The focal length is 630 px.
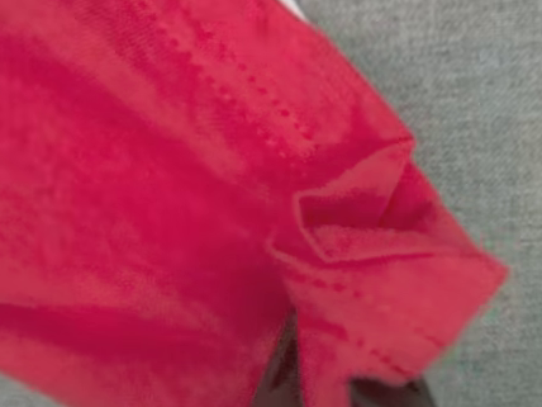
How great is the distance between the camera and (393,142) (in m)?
0.10

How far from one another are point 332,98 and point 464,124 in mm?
22

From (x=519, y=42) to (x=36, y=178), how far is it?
0.276 feet

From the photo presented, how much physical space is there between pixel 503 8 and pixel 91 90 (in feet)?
0.22

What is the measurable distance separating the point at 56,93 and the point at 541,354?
0.10 metres

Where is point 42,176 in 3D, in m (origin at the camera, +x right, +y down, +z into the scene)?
(-0.040, -0.005, 0.113)

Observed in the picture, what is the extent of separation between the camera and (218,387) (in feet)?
0.39

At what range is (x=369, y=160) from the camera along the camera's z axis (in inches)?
3.85

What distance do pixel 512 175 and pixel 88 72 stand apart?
0.07 metres

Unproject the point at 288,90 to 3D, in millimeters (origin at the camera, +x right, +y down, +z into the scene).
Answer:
(3, -18, 99)

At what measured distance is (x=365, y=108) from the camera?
3.84 inches

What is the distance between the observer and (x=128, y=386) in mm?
121

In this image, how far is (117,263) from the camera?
4.55 inches

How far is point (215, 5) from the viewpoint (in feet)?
0.32

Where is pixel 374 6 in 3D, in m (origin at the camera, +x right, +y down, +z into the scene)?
(0.016, -0.030, 0.096)

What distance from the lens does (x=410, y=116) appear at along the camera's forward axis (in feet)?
0.33

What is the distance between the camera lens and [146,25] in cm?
10.0
